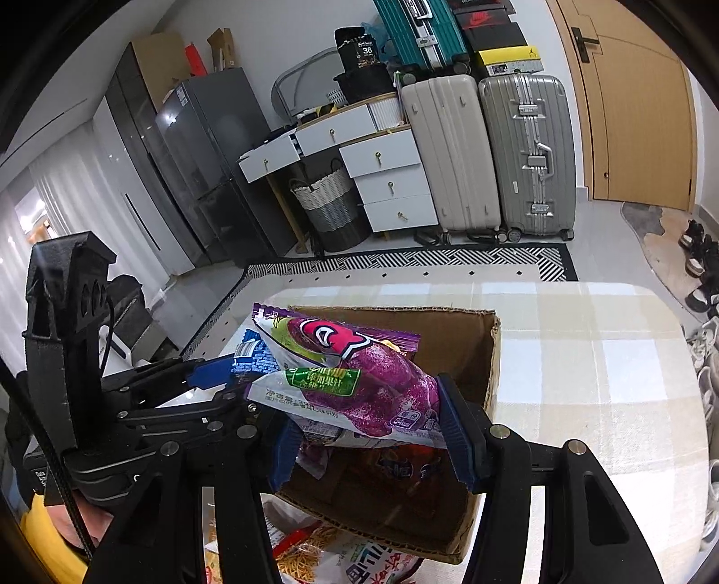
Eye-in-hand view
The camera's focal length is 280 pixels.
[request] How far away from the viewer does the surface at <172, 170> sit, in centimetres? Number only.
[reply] 157.5
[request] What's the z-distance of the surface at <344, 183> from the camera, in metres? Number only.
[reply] 1.397
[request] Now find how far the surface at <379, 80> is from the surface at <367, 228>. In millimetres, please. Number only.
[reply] 881
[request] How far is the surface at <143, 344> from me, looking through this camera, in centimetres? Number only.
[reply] 125.8
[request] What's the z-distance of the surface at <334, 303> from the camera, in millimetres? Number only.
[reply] 440
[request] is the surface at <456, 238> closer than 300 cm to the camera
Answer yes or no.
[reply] Yes.
